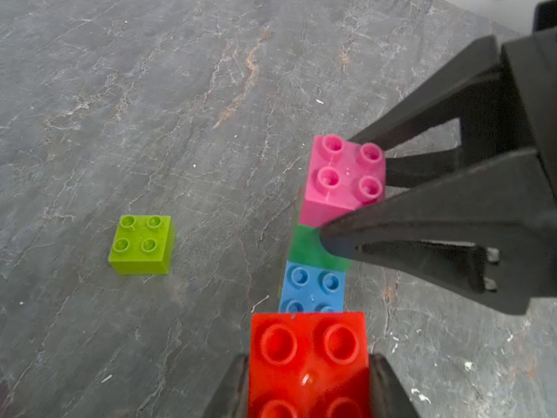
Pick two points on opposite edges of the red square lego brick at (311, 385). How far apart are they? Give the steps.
Real size ≈ 3.1 cm
Opposite edges: (249, 387), (368, 385)
Apparent size = √((368 - 249)² + (387 - 385)²) = 119 px
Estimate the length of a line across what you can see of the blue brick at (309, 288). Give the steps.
Real size ≈ 3.1 cm
Opposite edges: (282, 286), (344, 292)
Apparent size = √((344 - 282)² + (292 - 286)²) = 62 px
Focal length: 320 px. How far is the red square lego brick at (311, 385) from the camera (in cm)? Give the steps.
Depth = focal length × real size / apparent size = 320 × 3.1 / 119 = 8.3 cm
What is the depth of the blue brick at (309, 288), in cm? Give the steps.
Depth = focal length × real size / apparent size = 320 × 3.1 / 62 = 16.0 cm
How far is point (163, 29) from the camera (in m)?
0.37
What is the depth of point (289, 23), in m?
0.42
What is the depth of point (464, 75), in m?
0.12
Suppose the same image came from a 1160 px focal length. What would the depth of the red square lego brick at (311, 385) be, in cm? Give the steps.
Depth = focal length × real size / apparent size = 1160 × 3.1 / 119 = 30.2 cm
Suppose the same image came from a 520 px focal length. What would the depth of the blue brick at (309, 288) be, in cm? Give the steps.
Depth = focal length × real size / apparent size = 520 × 3.1 / 62 = 26.0 cm
